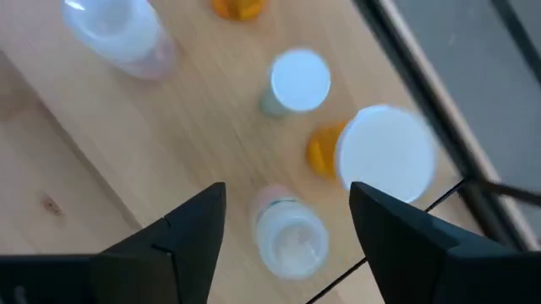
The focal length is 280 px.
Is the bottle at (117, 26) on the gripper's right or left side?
Left.
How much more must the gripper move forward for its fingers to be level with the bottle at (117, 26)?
27 mm.
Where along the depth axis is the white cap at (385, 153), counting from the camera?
116 mm.
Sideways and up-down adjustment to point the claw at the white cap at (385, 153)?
Right by 39 mm; up by 15 mm.
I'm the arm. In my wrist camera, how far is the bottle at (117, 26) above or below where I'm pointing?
Up by 65 mm.
